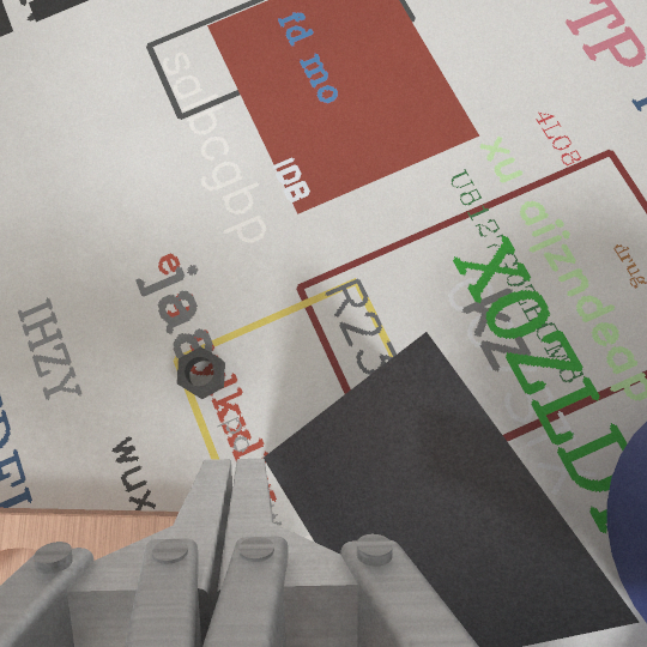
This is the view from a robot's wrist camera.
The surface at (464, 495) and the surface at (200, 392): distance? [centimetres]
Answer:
7.7
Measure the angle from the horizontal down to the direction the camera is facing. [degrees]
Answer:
76
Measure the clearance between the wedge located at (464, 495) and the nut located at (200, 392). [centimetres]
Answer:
2.4
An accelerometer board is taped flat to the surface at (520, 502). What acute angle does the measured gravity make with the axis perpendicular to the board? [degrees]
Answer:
48
